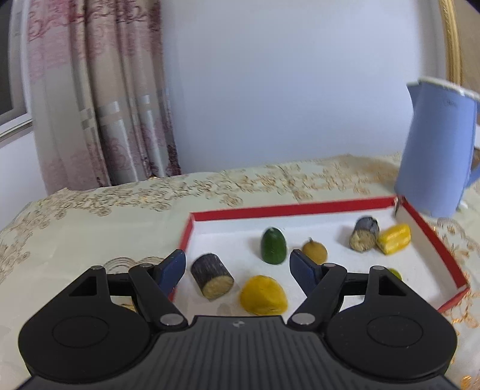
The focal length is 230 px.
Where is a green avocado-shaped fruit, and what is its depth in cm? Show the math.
Pixel: (273, 245)
Opposite edges: (260, 245), (286, 245)
Apparent size = 286 - 260 = 26 px
True size ≈ 2.9 cm
Distance from the camera = focal length · true size / apparent size = 230 · 2.9 / 26 = 25.7 cm
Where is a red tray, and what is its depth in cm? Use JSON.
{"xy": [336, 205], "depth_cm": 28.9}
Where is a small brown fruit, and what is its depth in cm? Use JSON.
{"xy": [314, 251], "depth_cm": 22.8}
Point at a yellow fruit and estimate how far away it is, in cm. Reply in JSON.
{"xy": [263, 295], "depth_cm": 18.2}
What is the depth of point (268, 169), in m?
0.465
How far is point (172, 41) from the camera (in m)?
0.874
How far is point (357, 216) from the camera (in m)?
0.291
